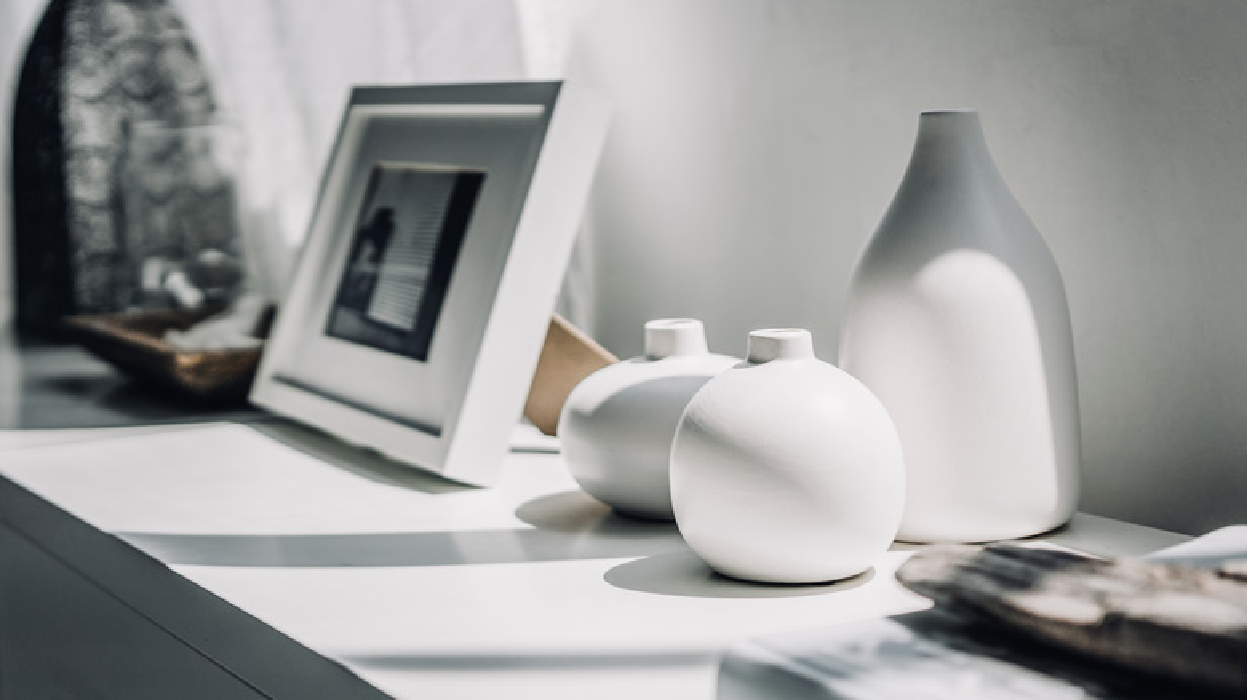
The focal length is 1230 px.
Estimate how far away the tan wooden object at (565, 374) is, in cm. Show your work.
Edge pixels: (588, 336), (524, 416)
Real size ~ 8.3 cm
Size in pixels = sqrt((588 - 524)**2 + (416 - 336)**2) = 102 px
Distance = focal length * real size / size in pixels = 1230 * 8.3 / 102 = 100.1 cm
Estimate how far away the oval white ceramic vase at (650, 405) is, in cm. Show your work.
Edge pixels: (695, 319), (613, 510)
Real size ~ 13.3 cm
Size in pixels = sqrt((695 - 613)**2 + (510 - 319)**2) = 208 px
Distance = focal length * real size / size in pixels = 1230 * 13.3 / 208 = 78.6 cm
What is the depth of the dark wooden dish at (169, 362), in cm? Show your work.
Edge pixels: (65, 317), (251, 384)
Real size ~ 20.5 cm
Size in pixels = sqrt((251 - 65)**2 + (384 - 317)**2) = 198 px
Distance = focal length * real size / size in pixels = 1230 * 20.5 / 198 = 127.3 cm
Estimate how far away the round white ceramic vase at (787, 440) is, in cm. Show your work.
Edge pixels: (787, 328), (787, 584)
Real size ~ 12.8 cm
Size in pixels = 584 - 328 = 256 px
Distance = focal length * real size / size in pixels = 1230 * 12.8 / 256 = 61.5 cm
